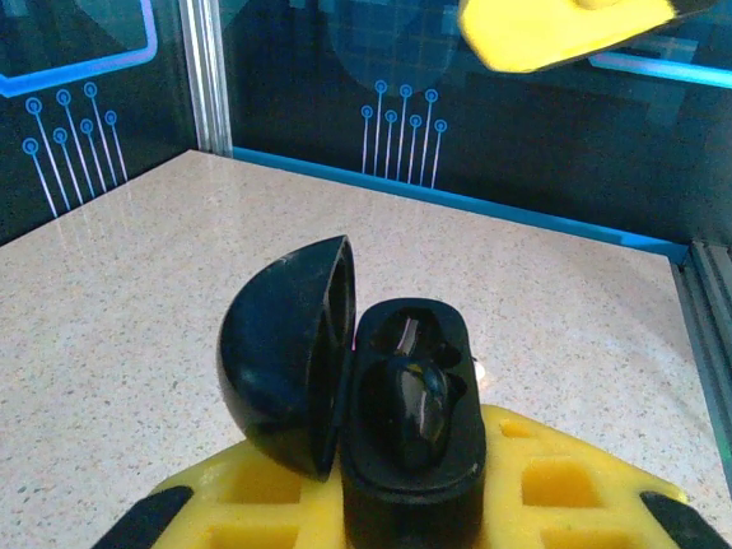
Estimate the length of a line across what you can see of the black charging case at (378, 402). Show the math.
True size ~ 4.3 cm
Edges: (257, 275), (481, 510)
Size in pixels = sqrt((481 - 257)**2 + (510 - 275)**2) = 325 px
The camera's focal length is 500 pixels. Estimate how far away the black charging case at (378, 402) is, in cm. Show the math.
Depth = focal length * true size / size in pixels = 500 * 4.3 / 325 = 6.6 cm
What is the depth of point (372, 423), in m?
0.066
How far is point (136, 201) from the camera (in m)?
0.618
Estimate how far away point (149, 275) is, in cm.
50.0
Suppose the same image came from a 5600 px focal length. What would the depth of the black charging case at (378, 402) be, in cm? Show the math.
Depth = focal length * true size / size in pixels = 5600 * 4.3 / 325 = 74.1 cm
